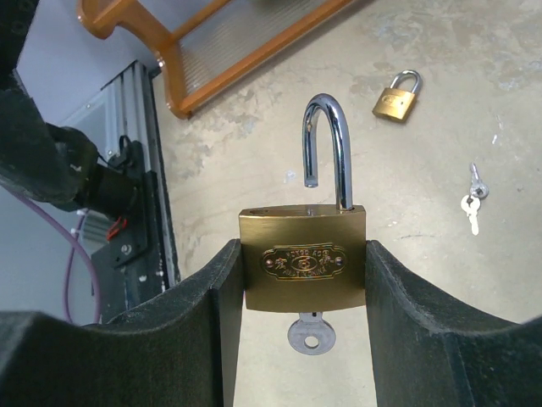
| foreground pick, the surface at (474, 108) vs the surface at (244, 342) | the surface at (474, 108) |
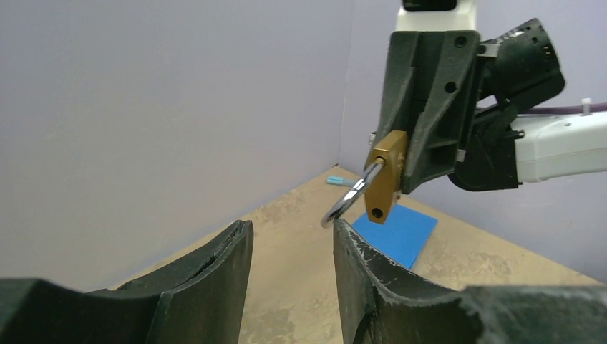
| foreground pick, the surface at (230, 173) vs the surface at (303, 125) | the surface at (230, 173) |
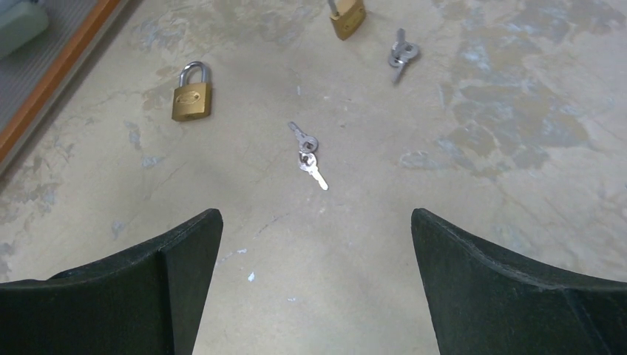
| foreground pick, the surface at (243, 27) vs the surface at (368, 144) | the surface at (368, 144) |
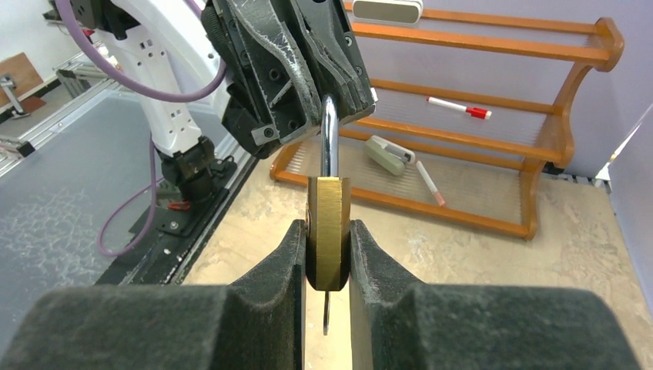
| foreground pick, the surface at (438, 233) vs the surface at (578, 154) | the surface at (438, 233) |
